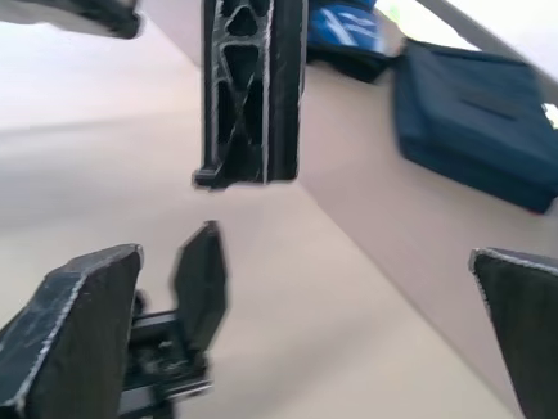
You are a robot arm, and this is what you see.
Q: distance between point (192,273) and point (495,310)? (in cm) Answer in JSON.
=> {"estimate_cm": 8.5}
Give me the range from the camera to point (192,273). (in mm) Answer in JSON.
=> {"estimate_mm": 149}
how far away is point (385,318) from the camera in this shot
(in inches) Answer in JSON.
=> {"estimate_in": 13.0}
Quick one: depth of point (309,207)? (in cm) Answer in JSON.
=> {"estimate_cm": 38.5}
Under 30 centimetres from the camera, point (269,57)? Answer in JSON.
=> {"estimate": true}
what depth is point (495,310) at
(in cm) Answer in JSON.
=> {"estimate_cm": 9.7}
